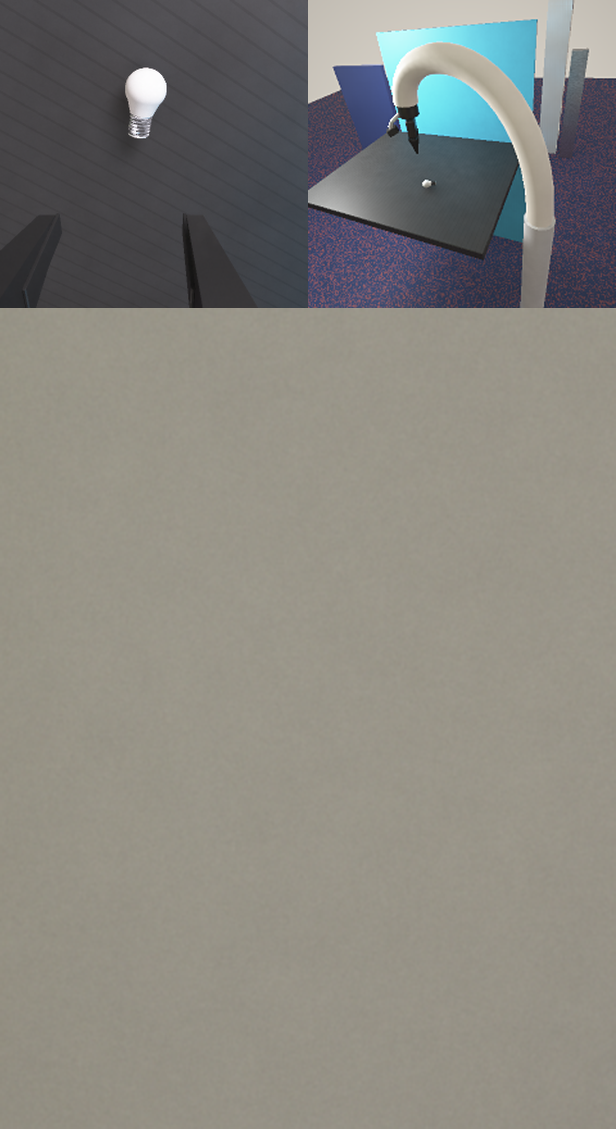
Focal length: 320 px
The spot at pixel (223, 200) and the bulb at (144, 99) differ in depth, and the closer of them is the bulb at (144, 99).
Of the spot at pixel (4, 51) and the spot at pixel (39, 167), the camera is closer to the spot at pixel (4, 51).
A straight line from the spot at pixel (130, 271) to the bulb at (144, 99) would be 7.3 in long.
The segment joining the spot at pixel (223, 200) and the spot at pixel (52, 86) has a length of 6.7 in.
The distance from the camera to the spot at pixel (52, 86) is 9.6 in.
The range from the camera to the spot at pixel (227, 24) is 8.7 in.
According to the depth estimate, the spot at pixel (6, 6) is 8.6 in from the camera.
